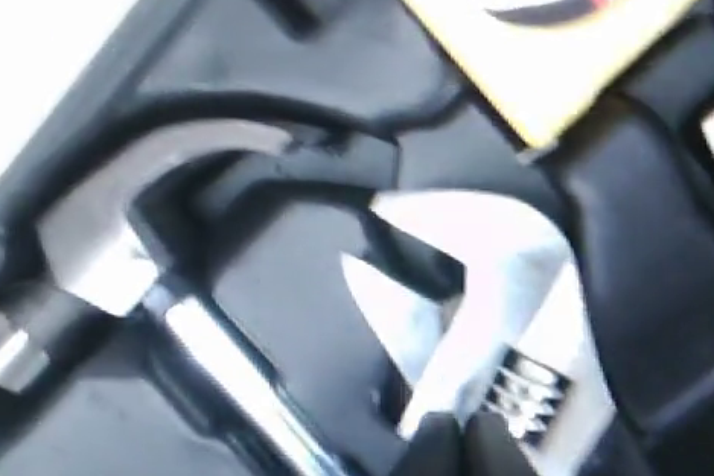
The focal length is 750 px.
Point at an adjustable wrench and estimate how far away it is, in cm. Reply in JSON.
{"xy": [512, 355], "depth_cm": 14.1}
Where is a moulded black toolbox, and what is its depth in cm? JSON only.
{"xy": [288, 35], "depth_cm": 13.8}
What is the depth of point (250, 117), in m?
0.144
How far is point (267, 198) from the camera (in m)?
0.152
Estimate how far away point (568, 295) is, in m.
0.137
